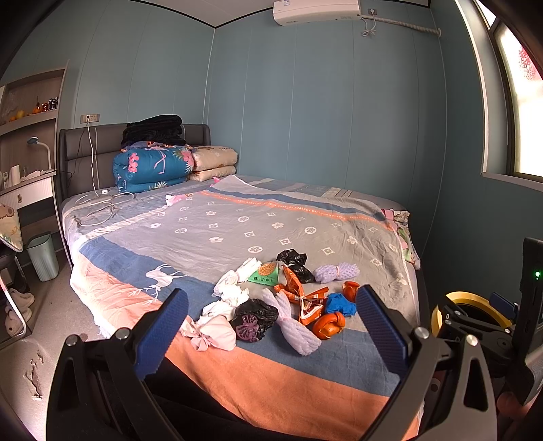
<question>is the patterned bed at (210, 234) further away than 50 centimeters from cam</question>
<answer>Yes.</answer>
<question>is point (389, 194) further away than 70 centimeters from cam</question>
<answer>Yes.</answer>
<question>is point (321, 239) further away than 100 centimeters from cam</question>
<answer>No.</answer>
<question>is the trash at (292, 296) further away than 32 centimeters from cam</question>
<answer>Yes.</answer>
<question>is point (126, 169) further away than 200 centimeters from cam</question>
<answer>No.</answer>
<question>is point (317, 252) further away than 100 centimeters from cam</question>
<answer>No.</answer>
